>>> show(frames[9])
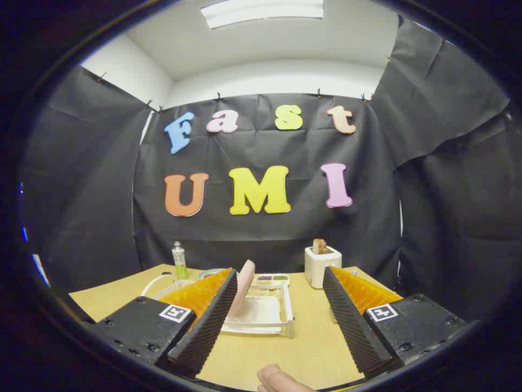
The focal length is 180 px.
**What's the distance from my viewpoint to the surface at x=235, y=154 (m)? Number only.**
1.038

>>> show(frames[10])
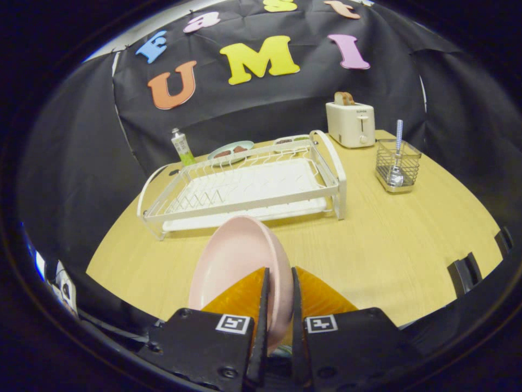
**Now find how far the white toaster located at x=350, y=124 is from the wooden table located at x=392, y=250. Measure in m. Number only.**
0.440

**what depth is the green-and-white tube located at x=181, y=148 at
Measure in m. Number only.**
0.606

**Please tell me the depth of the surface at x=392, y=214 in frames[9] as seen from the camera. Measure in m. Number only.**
0.841

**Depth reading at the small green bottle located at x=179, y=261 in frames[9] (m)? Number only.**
0.683

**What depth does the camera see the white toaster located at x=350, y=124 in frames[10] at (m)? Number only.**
0.448

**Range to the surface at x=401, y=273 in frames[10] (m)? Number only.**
0.162

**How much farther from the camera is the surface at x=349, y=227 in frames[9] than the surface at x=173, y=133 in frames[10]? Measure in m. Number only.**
0.329

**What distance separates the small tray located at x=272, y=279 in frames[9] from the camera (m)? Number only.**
0.705

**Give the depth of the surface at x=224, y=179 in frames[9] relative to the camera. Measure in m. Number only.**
1.015

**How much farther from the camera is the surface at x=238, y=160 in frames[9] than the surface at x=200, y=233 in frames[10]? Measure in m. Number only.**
0.690

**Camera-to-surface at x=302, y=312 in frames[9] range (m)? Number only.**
0.405

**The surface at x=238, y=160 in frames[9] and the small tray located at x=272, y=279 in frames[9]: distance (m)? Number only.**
0.771

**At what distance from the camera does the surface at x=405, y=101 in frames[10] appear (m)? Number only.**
0.534

